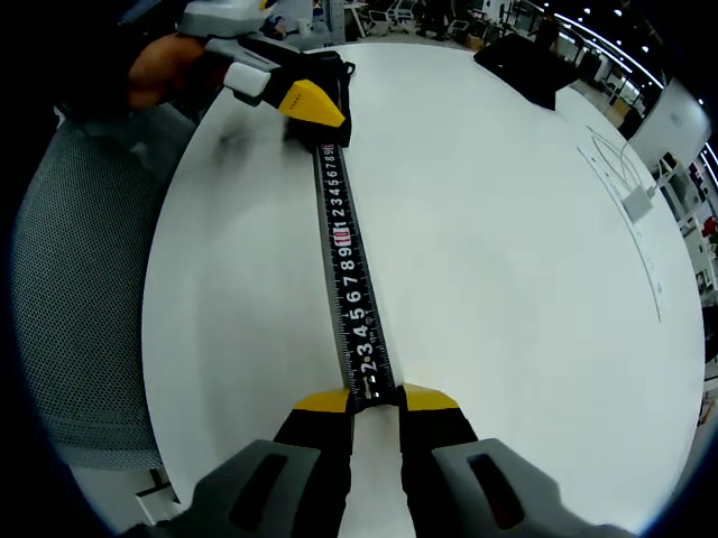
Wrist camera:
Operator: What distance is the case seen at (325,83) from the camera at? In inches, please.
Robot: 5
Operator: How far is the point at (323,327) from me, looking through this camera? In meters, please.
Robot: 0.14
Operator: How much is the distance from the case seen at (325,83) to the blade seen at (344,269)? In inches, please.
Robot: 6
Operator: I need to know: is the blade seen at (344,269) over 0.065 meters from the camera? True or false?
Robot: True
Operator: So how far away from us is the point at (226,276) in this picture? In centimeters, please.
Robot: 15
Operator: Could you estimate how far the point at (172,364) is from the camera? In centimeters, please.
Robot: 12
